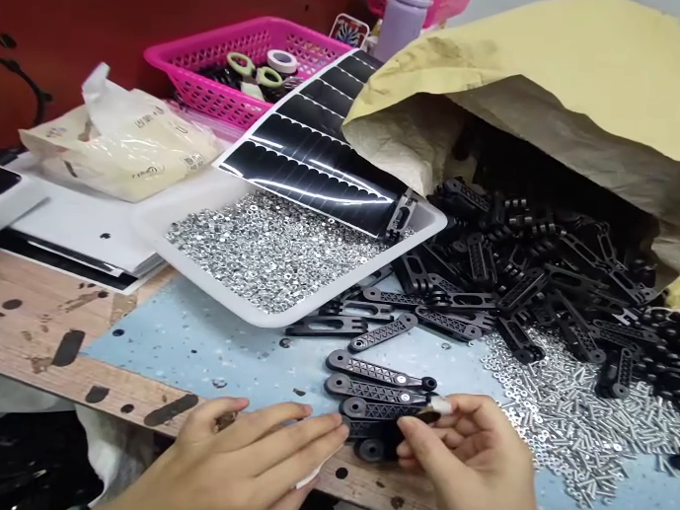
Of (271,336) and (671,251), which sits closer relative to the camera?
(271,336)

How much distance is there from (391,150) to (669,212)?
0.34 meters

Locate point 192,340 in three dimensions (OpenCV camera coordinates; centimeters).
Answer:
(-12.2, 9.7, 26.6)

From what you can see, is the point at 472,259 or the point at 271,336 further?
the point at 472,259

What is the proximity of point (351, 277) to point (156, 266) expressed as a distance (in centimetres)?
17.7

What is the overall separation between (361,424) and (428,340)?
0.12 m

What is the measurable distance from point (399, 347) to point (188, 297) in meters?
0.20

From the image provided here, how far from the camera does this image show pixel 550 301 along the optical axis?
1.006ft

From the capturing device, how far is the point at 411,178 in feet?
1.13

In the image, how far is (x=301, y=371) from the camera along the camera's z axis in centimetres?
25.7

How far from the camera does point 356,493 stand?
196mm

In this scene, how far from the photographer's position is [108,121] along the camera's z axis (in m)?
0.33

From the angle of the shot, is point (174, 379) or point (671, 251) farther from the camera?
point (671, 251)

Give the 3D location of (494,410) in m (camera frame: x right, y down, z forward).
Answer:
(0.099, 0.132, 0.172)

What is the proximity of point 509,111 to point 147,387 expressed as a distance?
0.45 meters

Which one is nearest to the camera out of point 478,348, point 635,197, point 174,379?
point 174,379

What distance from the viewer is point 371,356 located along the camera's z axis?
27.6 centimetres

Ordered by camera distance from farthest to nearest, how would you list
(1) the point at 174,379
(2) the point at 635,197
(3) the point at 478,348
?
(2) the point at 635,197 > (3) the point at 478,348 > (1) the point at 174,379

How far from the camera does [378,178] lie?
1.198 feet

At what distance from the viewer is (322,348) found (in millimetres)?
273

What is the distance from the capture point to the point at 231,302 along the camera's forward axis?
0.24m

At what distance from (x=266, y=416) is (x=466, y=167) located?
468 mm

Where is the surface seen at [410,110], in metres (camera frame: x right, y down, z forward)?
(0.085, -0.219, 0.391)
